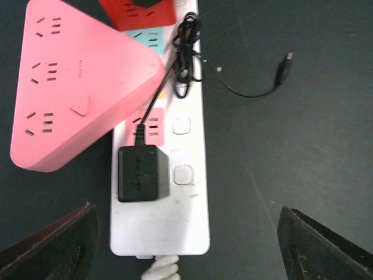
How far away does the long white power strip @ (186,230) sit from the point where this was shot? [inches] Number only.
6.9
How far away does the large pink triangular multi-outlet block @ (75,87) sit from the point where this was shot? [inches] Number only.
6.8
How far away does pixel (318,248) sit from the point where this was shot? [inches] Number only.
2.7
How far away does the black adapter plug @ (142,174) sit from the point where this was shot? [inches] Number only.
5.4
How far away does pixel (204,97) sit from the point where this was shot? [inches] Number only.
9.0
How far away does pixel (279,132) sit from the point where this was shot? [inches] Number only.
8.5
